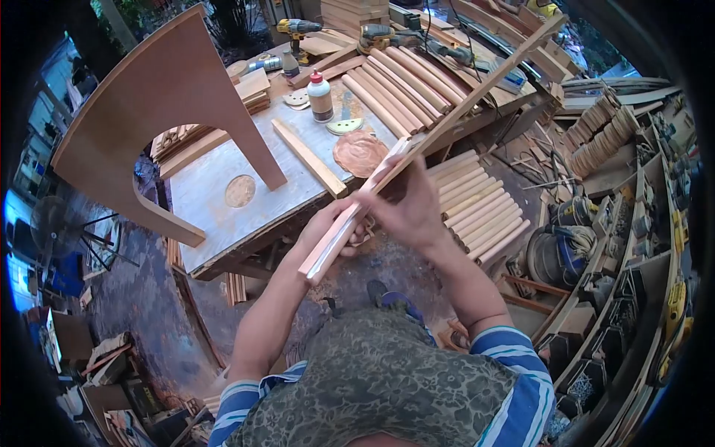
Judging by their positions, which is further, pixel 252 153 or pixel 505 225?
pixel 505 225

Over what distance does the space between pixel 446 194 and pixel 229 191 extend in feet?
2.760

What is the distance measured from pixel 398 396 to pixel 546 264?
1.477 meters

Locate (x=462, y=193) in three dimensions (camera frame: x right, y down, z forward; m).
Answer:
(0.463, -0.112, 0.941)

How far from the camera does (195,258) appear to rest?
565 millimetres

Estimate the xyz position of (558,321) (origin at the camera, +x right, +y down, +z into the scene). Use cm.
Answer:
(86.1, 44.0, 61.7)

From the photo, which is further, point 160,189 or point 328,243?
point 160,189

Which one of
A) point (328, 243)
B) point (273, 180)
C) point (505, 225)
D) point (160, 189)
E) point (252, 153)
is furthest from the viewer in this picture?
point (160, 189)

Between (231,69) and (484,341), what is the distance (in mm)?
1168

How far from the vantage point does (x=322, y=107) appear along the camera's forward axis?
2.107 feet

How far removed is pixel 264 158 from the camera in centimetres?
50.5

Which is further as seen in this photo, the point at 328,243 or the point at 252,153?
the point at 252,153

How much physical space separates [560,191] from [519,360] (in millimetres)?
2194

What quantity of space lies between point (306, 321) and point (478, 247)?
109.8cm

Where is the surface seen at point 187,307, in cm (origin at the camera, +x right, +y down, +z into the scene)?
(-138.0, 72.0, 138.5)

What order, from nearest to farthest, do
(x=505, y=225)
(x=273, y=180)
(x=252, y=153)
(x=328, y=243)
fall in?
(x=328, y=243) < (x=252, y=153) < (x=273, y=180) < (x=505, y=225)

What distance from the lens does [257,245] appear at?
653mm

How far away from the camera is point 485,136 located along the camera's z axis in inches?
54.30

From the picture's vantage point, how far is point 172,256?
1.000 m

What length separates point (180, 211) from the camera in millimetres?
635

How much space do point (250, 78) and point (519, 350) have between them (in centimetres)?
106.9

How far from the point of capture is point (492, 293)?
1.029 feet

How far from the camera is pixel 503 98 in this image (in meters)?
0.802
